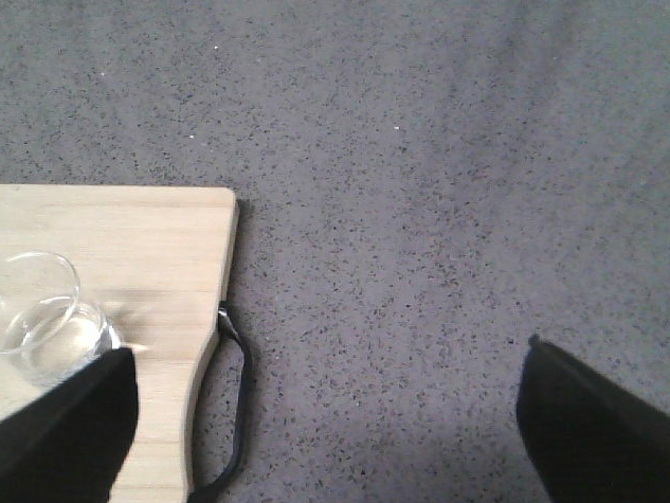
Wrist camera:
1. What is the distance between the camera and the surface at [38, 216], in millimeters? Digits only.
320
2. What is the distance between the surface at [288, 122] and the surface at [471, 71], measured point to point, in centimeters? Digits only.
16.2
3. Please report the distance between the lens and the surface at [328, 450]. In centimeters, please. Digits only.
26.0
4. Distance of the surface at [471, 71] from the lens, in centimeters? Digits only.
43.1
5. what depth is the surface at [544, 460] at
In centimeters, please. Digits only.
9.9
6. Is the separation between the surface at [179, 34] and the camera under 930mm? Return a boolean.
true
